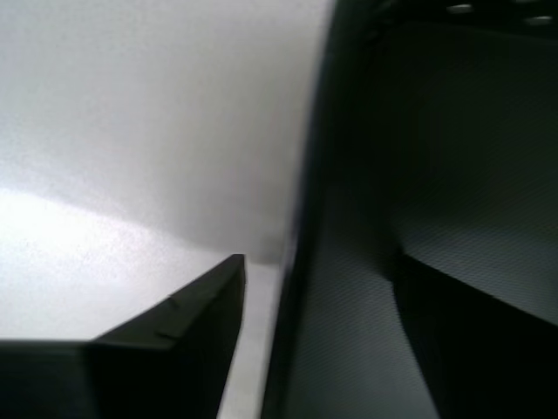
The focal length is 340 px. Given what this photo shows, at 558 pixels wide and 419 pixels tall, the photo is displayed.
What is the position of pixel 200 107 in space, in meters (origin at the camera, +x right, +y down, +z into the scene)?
(-0.026, -0.032, 0.105)

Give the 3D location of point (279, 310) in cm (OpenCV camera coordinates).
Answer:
(-0.2, 3.5, 12.3)

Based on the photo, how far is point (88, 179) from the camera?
0.114m

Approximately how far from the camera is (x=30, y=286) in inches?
5.02

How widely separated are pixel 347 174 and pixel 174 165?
0.182 feet

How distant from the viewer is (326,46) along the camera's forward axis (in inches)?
3.82

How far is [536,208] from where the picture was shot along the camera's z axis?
10.4 centimetres

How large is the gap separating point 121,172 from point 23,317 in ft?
0.245

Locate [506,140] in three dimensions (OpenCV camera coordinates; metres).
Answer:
(0.064, -0.021, 0.099)

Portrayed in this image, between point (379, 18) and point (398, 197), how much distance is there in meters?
0.051

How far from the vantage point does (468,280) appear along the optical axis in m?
0.111

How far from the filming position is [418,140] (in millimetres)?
100

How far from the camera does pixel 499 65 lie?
0.307ft

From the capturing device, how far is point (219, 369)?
0.078 metres

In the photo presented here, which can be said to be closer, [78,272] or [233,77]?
[233,77]

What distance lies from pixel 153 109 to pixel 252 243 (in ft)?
0.174

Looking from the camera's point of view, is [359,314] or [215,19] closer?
[215,19]

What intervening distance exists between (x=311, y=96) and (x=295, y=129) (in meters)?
0.011

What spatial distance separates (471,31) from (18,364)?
0.379 feet

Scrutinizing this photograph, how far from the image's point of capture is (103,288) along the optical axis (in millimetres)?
126

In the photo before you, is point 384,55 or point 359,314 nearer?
point 384,55
